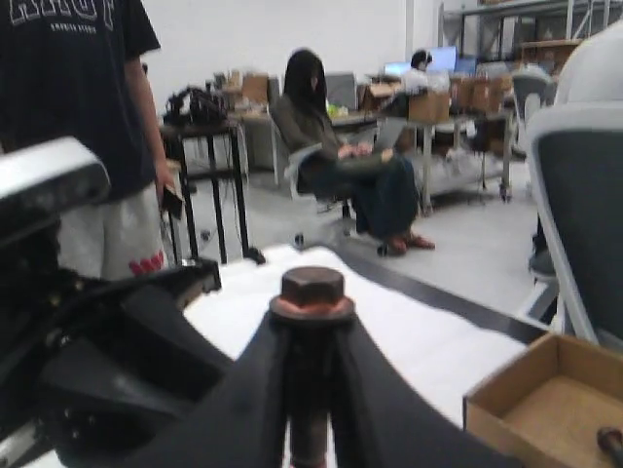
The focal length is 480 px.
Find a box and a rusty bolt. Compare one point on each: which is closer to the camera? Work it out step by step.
Box: pixel (429, 107), depth: about 354.9 cm
Rusty bolt: pixel (308, 285), depth: about 10.7 cm
Depths: 10.7 < 354.9
Closer to the camera: rusty bolt
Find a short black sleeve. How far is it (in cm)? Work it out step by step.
Pixel: (139, 36)
Opposite edges: (123, 30), (152, 27)
Apparent span = sqrt((152 - 123)^2 + (30 - 27)^2) = 29 px
Real span: about 7.5 cm
Distance = focal length * real span / apparent span = 480 * 7.5 / 29 = 124.1 cm
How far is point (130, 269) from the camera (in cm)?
133.5
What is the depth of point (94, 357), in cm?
19.7
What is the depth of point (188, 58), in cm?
471.1
